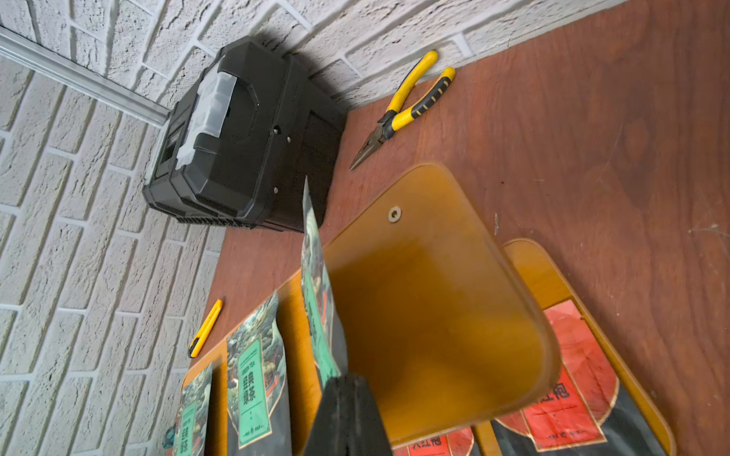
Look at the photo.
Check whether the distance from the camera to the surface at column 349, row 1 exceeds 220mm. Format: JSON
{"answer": true}
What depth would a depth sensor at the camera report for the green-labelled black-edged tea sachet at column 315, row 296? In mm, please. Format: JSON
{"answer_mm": 123}
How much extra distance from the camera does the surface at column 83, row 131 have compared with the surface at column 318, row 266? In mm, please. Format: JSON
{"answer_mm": 444}
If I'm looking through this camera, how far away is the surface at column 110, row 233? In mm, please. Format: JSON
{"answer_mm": 596}
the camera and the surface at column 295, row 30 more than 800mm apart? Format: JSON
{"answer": false}
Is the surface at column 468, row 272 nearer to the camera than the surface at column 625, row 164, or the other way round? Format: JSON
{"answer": "surface at column 468, row 272"}
